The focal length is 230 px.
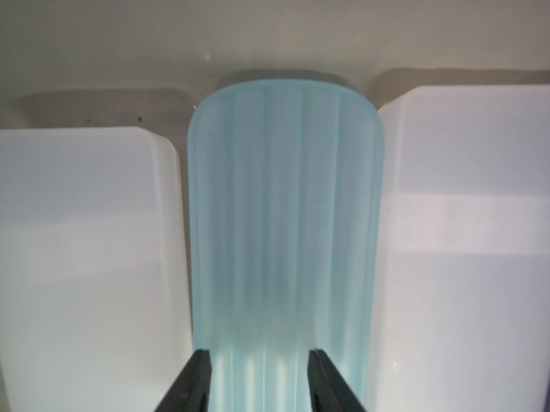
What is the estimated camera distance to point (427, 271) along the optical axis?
0.335 feet

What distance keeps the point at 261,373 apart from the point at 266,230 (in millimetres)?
57

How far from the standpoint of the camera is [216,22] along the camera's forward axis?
9.0cm

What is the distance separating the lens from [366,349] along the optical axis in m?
0.100

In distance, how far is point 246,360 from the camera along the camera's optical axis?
94 millimetres

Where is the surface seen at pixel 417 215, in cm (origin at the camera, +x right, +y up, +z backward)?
(5.9, -0.4, -10.0)

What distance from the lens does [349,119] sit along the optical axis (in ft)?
0.316

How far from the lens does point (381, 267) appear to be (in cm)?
10.1

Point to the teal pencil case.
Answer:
(283, 213)

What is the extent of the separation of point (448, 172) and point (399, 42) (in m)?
0.052

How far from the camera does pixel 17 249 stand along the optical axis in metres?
0.086

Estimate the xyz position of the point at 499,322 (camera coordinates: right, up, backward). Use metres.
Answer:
(0.100, -0.049, -0.108)

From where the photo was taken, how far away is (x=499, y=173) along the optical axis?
10.2cm

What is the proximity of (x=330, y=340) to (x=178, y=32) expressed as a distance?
0.132m

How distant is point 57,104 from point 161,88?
4.4 centimetres
